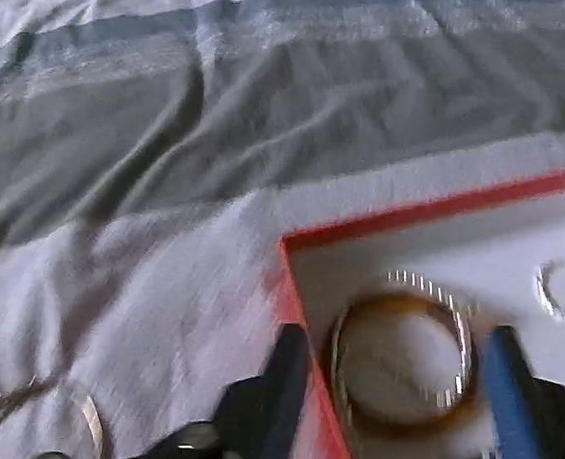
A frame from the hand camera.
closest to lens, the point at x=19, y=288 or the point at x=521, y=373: the point at x=521, y=373
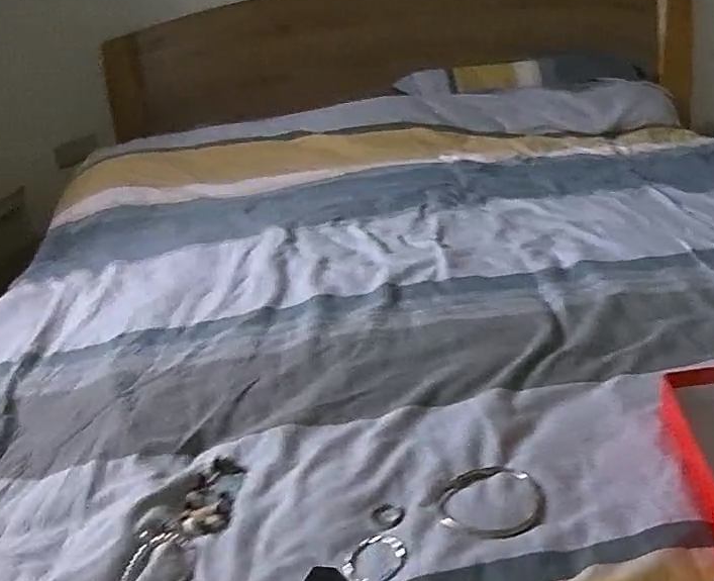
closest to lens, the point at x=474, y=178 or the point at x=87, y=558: the point at x=87, y=558
